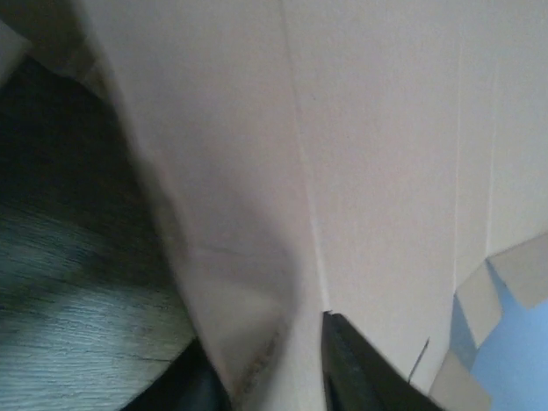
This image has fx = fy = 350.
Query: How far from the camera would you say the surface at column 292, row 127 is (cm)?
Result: 12.5
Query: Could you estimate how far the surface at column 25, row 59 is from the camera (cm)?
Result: 7.1
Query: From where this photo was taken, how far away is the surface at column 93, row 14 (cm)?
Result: 7.4
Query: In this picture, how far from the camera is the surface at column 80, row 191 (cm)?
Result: 8.5
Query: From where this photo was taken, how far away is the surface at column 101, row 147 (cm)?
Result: 8.6
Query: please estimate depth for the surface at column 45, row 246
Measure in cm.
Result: 8.3
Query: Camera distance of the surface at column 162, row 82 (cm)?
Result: 8.7
